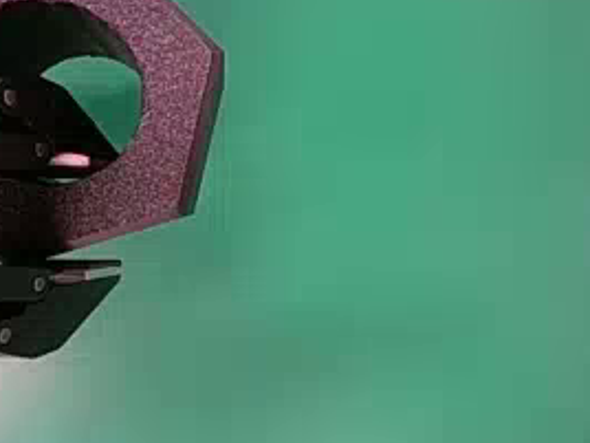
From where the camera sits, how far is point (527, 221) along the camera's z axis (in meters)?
0.374

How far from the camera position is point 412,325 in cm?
34.3

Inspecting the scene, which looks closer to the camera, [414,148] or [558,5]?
[414,148]

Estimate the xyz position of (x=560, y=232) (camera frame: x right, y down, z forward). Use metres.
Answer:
(0.225, 0.009, 0.392)

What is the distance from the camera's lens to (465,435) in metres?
0.381

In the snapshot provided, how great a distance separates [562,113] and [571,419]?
11.37 inches

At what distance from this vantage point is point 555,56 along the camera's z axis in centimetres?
35.9

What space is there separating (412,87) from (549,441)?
1.165 ft

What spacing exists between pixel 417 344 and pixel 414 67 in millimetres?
197

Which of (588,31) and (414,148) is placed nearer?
(414,148)

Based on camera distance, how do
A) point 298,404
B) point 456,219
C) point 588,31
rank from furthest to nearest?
point 588,31 → point 456,219 → point 298,404

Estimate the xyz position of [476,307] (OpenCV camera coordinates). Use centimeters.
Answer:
(14.1, 6.7, 36.5)

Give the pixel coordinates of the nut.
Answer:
(175, 102)

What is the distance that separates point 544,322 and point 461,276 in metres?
0.114

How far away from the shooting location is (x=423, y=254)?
0.337 meters

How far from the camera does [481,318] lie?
14.49 inches

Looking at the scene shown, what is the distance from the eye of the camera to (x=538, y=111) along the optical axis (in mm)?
361

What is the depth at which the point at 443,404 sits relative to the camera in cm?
36.6
